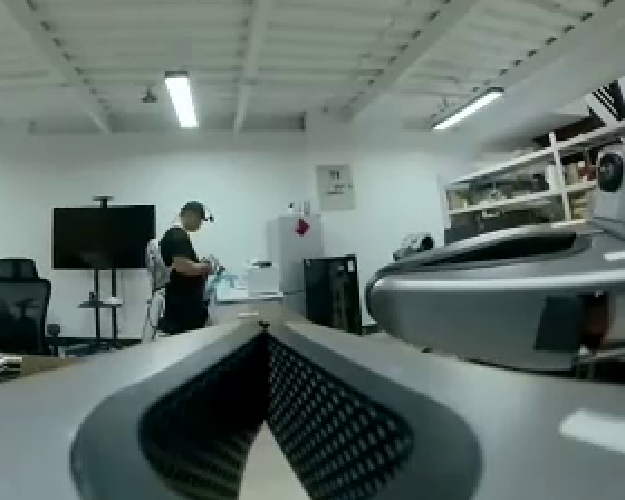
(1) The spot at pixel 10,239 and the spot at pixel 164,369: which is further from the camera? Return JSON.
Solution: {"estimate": "spot at pixel 10,239"}
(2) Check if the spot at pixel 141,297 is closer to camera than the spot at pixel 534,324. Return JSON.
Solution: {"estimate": false}
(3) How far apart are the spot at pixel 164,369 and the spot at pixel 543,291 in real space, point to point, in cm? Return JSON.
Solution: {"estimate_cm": 10.8}
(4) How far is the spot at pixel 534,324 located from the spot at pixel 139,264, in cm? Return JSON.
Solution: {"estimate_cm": 387.3}
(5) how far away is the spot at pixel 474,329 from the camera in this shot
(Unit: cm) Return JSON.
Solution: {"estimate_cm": 11.6}
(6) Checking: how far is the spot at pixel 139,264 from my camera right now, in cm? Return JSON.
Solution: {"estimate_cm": 345.4}
